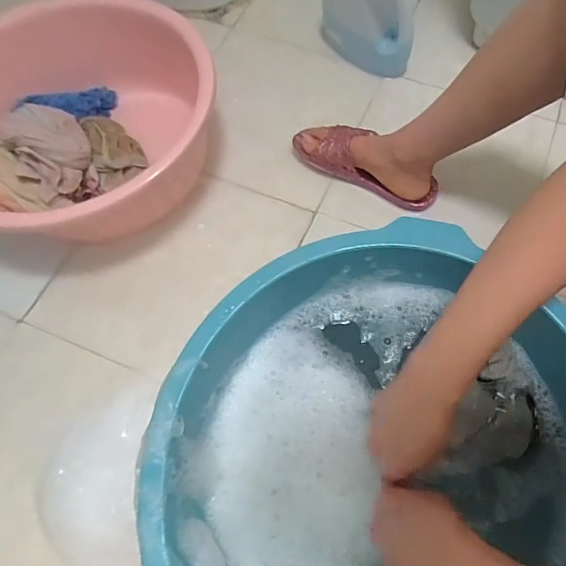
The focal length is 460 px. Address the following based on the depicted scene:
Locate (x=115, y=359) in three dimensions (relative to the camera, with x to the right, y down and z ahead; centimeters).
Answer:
(-20.9, 9.5, 64.6)

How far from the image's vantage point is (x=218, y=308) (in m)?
0.434

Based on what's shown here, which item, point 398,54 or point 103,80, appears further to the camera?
point 103,80

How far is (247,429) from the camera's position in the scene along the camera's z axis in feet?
1.514

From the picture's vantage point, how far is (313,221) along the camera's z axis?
68.4 cm

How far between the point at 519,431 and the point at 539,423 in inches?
0.87

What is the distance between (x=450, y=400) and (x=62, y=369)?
0.504 meters

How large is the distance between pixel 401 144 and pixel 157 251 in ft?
1.242

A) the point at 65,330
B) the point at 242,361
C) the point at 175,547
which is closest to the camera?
the point at 175,547

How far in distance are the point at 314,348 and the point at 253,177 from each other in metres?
0.337

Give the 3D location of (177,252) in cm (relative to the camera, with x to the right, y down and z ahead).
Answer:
(-14.6, -4.8, 69.9)

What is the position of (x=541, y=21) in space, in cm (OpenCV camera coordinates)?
(23.7, -24.0, 37.2)

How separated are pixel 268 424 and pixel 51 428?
30.1 cm

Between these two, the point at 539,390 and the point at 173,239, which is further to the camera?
the point at 173,239

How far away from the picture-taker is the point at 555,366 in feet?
1.436

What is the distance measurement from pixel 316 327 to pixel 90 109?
1.756 feet

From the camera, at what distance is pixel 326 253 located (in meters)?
0.440

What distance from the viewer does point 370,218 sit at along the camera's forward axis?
2.199 ft

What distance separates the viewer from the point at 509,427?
17.12 inches

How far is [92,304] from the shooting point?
678 mm

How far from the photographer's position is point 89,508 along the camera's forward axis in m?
0.570

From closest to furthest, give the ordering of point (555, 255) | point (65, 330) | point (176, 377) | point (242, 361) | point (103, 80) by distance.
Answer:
1. point (555, 255)
2. point (176, 377)
3. point (242, 361)
4. point (65, 330)
5. point (103, 80)
